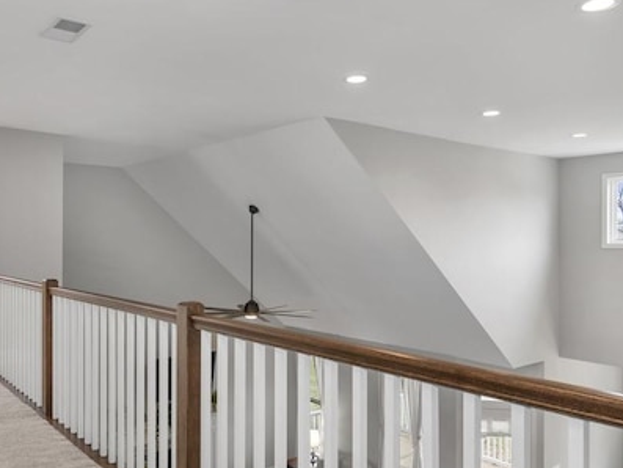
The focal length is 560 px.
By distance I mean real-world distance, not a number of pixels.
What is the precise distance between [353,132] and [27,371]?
3.30m

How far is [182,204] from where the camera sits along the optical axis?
7.76m

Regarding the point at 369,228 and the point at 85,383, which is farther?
the point at 369,228

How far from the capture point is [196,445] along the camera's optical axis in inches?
90.2

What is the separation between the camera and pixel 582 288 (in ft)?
24.2

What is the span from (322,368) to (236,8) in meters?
1.81

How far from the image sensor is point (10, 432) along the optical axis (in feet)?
10.7

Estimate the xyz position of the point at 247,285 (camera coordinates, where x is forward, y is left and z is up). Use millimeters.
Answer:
(8855, 1035, -811)

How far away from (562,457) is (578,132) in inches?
174

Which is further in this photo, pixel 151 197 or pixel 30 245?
pixel 151 197

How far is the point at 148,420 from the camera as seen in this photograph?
266cm

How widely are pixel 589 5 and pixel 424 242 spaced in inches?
125

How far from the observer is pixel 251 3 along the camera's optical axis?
2.62 m

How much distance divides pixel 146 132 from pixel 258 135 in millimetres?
1121

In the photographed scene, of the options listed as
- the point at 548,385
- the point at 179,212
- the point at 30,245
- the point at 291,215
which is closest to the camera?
the point at 548,385

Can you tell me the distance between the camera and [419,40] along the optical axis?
3093 millimetres

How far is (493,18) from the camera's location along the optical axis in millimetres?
2808

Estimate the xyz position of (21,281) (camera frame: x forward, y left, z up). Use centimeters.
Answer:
(418, 225, -37)

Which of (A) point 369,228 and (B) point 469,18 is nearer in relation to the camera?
(B) point 469,18

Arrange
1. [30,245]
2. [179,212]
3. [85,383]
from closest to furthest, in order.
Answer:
[85,383] → [30,245] → [179,212]

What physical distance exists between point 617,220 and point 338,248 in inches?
137

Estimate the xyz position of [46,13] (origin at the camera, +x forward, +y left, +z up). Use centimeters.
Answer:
(267, 130, 108)

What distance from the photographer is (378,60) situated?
11.2 feet
